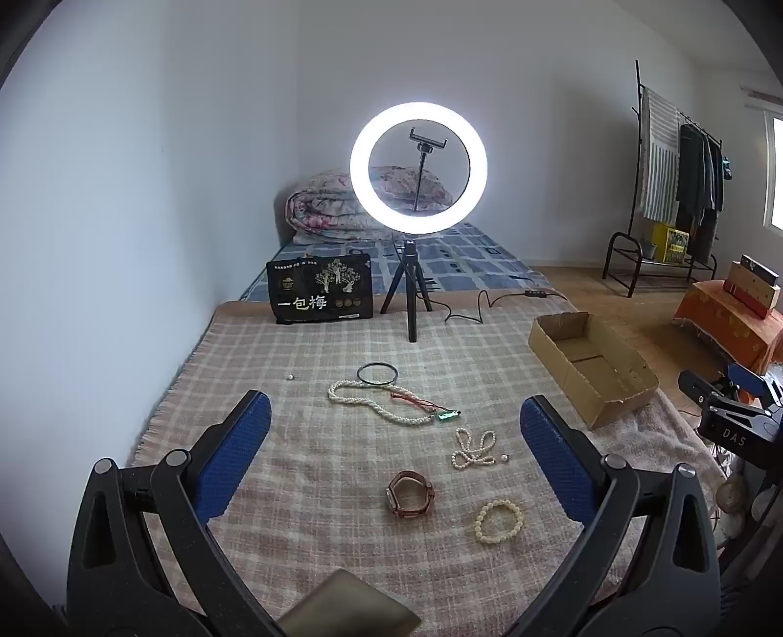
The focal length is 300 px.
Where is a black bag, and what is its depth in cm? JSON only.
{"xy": [308, 288], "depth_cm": 65.0}
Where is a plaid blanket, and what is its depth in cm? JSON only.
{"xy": [308, 509], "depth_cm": 29.1}
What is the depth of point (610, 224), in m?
1.869
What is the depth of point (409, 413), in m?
0.439
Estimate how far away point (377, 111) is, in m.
1.471
